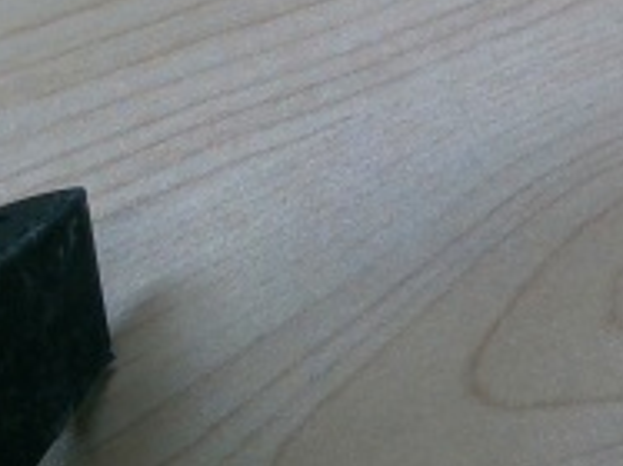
Q1. Which is farther out, the spot at pixel [68, 4] or the spot at pixel [498, 461]? Tell me briefly.
A1. Looks like the spot at pixel [68, 4].

Q2. Which is farther out, the spot at pixel [478, 354] or the spot at pixel [61, 118]? Tell me briefly.
A2. Looks like the spot at pixel [61, 118].

Q3. Distance between the spot at pixel [68, 4] and the spot at pixel [428, 171] please
I need it in cm. Tell me briefly.
A3. My estimate is 6.6 cm.

Q4. How long would a straight line from the spot at pixel [81, 151] to the spot at pixel [141, 314] be? I need it in cm. Tell me briefly.
A4. 2.8 cm

